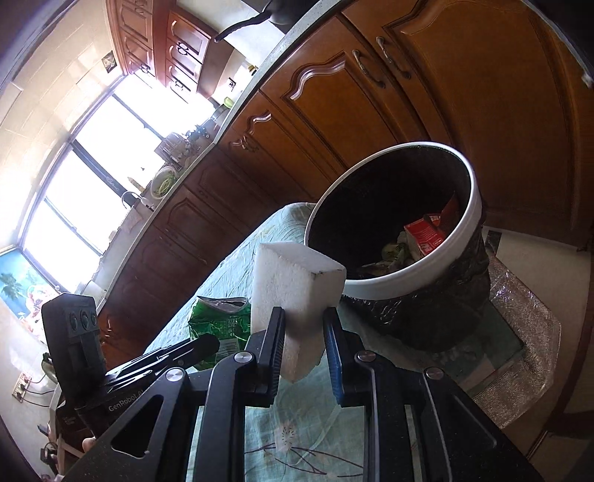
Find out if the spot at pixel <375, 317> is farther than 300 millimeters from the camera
no
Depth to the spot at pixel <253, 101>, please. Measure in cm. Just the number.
72.5
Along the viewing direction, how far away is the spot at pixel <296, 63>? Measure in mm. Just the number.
454
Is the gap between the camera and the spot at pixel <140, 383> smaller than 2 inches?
no
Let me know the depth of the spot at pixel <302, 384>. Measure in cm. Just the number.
17.7
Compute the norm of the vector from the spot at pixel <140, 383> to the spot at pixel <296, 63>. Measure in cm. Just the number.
69.8
